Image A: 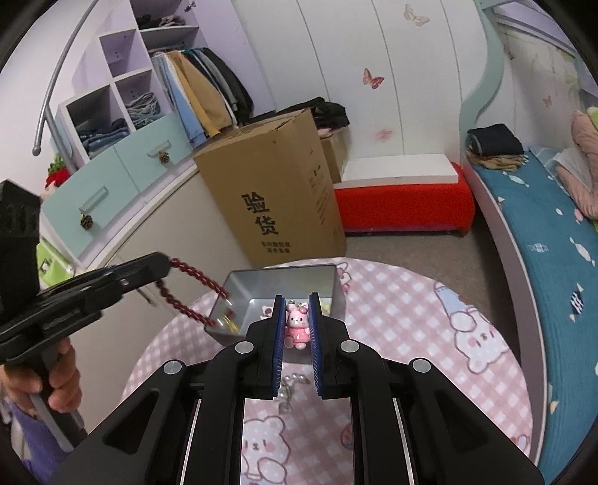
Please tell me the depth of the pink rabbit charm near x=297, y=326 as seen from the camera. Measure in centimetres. roughly 11.8 cm
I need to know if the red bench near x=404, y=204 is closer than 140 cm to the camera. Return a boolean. true
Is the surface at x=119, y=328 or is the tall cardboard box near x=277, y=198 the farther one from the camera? the tall cardboard box near x=277, y=198
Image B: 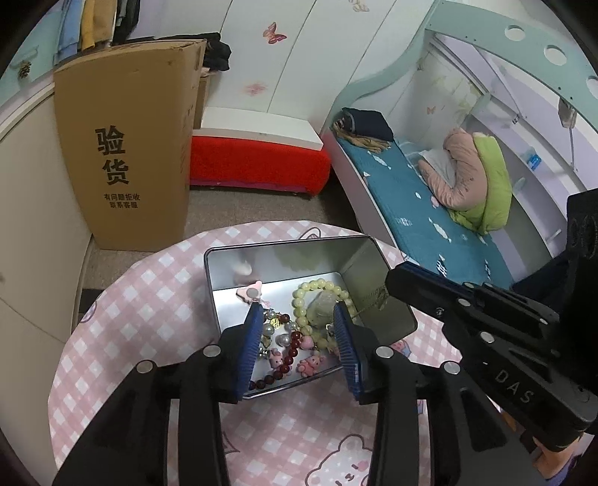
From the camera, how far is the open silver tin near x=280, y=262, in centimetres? roughly 18.7 cm
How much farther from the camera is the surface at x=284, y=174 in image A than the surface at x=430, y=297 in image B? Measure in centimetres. 68.7 cm
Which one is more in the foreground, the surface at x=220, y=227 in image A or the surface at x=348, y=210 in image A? the surface at x=220, y=227 in image A
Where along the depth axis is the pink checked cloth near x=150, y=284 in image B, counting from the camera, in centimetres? roughly 17.5 cm
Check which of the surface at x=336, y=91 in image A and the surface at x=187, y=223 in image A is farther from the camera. the surface at x=336, y=91 in image A
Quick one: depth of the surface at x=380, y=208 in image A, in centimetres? roughly 117.1 cm
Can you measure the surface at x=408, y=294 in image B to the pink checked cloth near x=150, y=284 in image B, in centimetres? roughly 20.3 cm
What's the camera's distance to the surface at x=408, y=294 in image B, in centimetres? roughly 11.7 cm
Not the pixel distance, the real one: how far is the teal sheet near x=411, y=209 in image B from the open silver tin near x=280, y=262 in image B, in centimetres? roughly 101.2 cm
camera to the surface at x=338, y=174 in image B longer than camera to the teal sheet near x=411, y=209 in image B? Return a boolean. true
